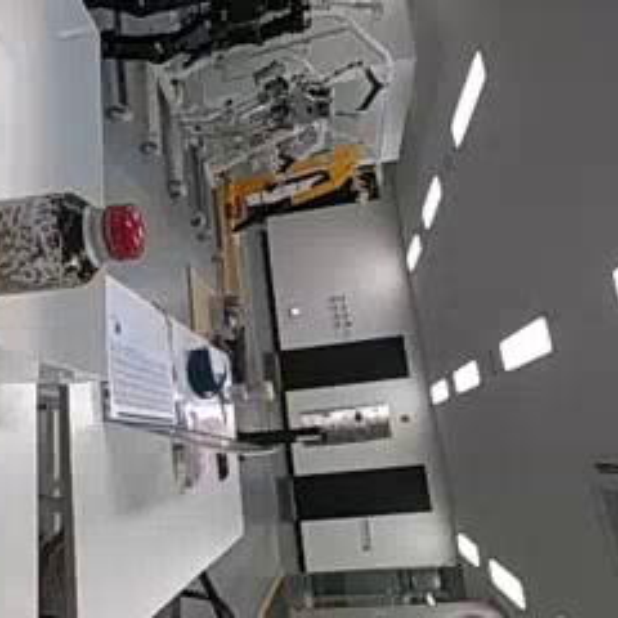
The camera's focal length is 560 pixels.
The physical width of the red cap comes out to twenty-seven millimetres.
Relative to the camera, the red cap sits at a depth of three hundred sixty millimetres.
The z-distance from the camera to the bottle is three hundred fifty-one millimetres.
